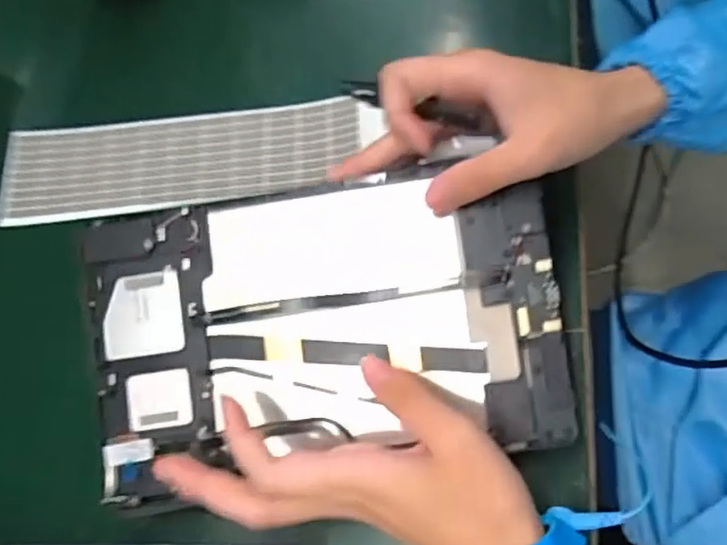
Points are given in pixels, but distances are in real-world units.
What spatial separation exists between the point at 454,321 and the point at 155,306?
6.08 inches

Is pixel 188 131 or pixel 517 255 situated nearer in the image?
pixel 517 255

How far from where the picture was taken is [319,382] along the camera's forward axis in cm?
32.9

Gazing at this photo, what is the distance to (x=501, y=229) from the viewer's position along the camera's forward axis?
319 mm

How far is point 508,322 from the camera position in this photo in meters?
0.311

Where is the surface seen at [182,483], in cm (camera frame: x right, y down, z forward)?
(-7.8, 9.5, 29.7)

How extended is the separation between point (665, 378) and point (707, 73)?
25.2cm

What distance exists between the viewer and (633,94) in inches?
12.30

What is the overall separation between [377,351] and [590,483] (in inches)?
5.17

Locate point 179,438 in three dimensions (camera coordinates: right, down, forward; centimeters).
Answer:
(-9.1, 8.5, 34.0)

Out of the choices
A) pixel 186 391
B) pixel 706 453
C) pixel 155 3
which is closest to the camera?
pixel 186 391

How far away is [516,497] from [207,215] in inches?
8.25

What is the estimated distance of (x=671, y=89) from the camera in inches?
12.30

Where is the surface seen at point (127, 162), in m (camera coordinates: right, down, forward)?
(-0.151, -0.071, 0.454)

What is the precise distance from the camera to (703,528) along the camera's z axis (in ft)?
1.286

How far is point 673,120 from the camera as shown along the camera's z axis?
32.1cm

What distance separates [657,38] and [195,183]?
0.964 feet

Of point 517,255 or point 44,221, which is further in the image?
point 44,221

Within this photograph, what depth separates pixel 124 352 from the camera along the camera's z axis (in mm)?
351

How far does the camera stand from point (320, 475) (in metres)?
0.273

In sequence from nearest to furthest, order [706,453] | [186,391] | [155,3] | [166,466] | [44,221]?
[166,466] < [186,391] < [706,453] < [44,221] < [155,3]

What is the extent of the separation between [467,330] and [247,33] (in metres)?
0.335

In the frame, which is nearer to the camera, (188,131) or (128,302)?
(128,302)
